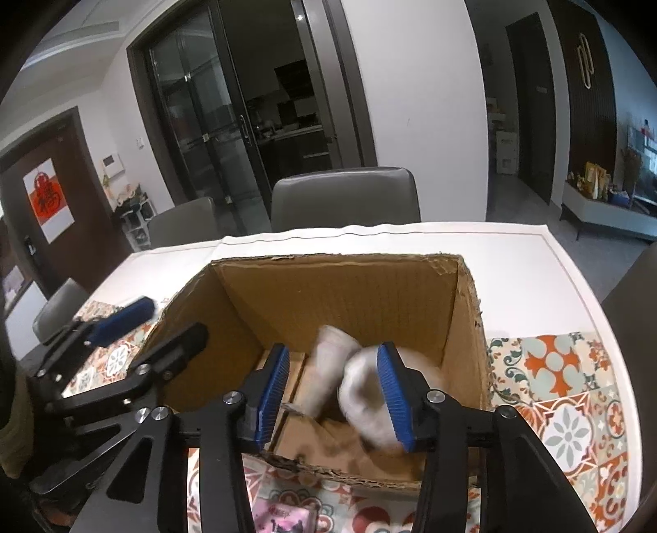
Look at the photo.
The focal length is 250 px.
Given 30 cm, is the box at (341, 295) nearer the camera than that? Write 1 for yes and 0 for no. 1
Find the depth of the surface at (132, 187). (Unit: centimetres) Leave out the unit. 155.8
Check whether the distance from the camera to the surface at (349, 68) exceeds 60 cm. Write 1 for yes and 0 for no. 1
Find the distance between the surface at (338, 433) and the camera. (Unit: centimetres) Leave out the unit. 21.6
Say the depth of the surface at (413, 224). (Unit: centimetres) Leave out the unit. 49.8
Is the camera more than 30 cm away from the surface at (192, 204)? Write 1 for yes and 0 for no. 1
